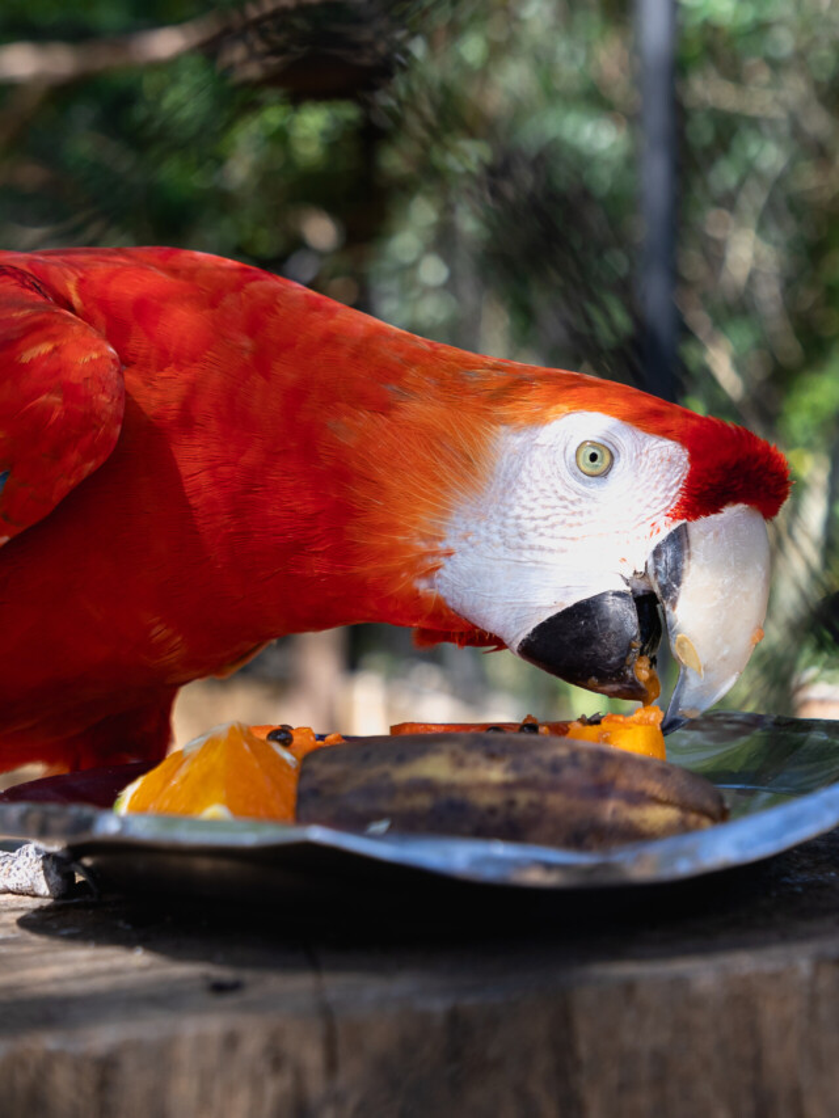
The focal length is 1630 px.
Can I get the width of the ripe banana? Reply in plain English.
32 mm
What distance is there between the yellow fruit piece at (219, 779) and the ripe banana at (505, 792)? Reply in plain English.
About 99 mm apart.
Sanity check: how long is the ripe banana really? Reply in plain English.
Looks like 135 mm.
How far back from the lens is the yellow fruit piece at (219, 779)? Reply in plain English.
Roughly 548 mm.
